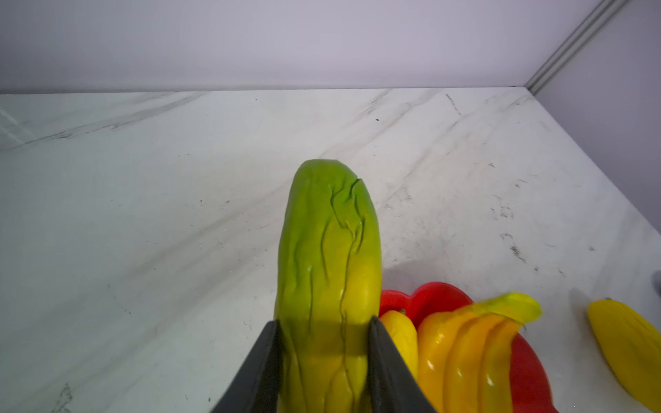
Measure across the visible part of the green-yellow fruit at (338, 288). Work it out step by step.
True span ≈ 4.1 cm
Endpoints: (277, 284), (380, 291)
Span in the image = √((380 - 277)² + (291 - 284)²) = 103 px
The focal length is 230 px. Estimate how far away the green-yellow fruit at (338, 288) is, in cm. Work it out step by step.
Depth = focal length · true span / span in the image = 230 · 4.1 / 103 = 9.2 cm
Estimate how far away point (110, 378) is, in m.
0.22
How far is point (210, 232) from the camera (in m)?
0.30
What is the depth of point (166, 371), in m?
0.23
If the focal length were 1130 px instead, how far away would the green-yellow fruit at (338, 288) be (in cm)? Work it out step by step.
Depth = focal length · true span / span in the image = 1130 · 4.1 / 103 = 45.0 cm
